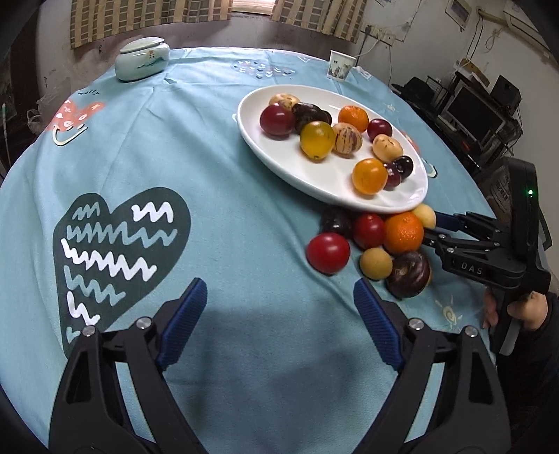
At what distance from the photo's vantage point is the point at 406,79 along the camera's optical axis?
104.6cm

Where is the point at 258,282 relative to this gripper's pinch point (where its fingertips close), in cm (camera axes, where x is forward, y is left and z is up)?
(1.6, 1.4, -0.8)

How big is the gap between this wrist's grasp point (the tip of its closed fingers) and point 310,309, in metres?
0.038

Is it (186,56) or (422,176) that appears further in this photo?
(186,56)

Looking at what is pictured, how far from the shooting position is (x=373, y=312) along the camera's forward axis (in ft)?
0.290

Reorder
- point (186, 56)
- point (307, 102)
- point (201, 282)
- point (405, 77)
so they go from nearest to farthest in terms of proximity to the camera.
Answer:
point (201, 282) < point (307, 102) < point (186, 56) < point (405, 77)

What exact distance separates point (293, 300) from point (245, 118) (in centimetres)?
19.1

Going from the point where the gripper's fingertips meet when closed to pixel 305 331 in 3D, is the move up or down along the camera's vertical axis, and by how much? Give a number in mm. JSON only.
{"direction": "down", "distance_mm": 40}

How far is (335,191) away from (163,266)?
0.170 metres

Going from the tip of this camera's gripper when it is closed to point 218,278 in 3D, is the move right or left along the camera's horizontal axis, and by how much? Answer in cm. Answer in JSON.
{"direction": "left", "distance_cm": 4.2}

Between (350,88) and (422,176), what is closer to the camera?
(422,176)

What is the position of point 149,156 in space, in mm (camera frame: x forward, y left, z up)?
(194, 140, 70)

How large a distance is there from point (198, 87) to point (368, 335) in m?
0.424

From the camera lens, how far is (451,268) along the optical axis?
0.136m

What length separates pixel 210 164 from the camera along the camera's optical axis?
0.202 metres

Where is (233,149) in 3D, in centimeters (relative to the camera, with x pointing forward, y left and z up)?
(22.0, 4.9, 7.8)

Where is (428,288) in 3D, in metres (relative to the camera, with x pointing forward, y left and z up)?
(0.172, -0.151, -0.068)

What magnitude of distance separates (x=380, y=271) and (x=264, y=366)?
111 millimetres

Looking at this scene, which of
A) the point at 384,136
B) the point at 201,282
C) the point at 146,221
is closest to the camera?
the point at 201,282

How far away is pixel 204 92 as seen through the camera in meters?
0.295

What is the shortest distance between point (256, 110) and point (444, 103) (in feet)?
5.464

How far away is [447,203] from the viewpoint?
10.50 inches

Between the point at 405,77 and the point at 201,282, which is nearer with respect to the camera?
the point at 201,282

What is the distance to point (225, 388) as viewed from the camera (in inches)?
3.94

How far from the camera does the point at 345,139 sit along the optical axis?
0.737 ft

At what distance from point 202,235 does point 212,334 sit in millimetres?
75

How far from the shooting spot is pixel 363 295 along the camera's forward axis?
0.335 ft
